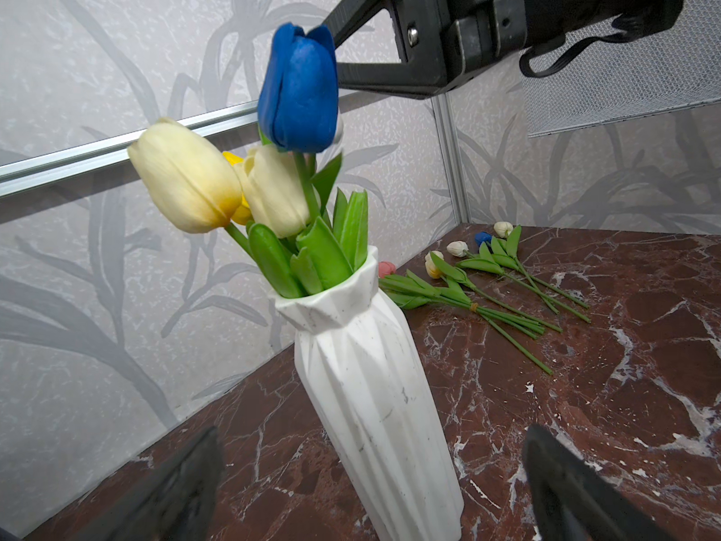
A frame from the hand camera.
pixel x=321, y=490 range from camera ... 33 cm
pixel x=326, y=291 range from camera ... 16 cm
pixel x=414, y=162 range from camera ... 78 cm
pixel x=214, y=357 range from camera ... 57 cm
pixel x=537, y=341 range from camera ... 40 cm
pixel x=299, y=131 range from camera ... 12 cm
